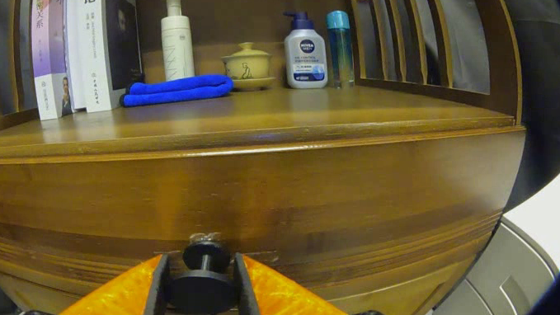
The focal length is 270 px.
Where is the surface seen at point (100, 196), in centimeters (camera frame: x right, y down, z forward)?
(-9.8, 2.6, 12.5)

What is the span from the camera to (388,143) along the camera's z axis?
14.2 centimetres

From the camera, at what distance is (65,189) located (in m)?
0.120

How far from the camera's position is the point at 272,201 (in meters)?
0.141

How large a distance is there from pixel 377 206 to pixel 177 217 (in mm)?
116

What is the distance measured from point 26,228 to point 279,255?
181mm

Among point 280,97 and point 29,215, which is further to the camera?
point 280,97

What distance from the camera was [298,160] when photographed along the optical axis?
136mm

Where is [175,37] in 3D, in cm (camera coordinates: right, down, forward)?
(-13.5, -19.3, 32.0)

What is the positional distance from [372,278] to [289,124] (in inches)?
5.68

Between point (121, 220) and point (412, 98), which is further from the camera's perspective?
point (412, 98)

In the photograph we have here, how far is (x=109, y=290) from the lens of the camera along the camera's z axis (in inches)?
3.38

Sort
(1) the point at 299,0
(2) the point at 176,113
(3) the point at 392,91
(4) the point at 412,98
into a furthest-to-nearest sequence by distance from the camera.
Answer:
(1) the point at 299,0
(3) the point at 392,91
(4) the point at 412,98
(2) the point at 176,113

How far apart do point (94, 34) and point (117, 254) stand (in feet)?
0.917

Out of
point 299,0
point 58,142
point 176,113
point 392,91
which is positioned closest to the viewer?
point 58,142

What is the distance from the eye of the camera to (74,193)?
122mm

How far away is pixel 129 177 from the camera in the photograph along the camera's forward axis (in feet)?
0.408

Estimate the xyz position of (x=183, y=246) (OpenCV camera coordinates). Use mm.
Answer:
(-53, 60, 142)

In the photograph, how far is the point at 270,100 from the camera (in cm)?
26.7

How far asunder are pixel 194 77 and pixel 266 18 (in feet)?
0.764

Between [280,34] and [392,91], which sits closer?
[392,91]

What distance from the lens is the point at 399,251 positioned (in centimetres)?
17.3

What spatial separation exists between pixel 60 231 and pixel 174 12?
0.358 m
